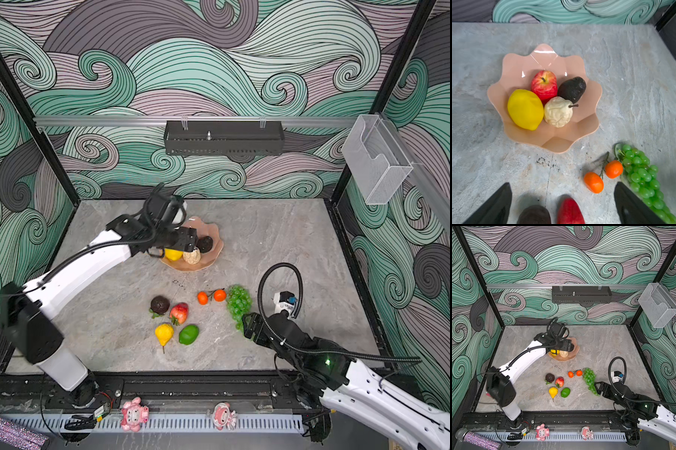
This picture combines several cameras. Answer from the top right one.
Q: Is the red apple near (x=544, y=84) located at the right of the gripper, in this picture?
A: no
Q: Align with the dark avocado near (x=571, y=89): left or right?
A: right
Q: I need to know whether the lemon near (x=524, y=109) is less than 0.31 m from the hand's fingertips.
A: yes
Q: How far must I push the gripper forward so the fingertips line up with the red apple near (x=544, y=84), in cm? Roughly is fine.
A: 22 cm
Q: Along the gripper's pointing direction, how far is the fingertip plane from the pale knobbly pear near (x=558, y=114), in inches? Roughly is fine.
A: 7 in
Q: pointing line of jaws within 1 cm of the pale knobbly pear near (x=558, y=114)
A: no
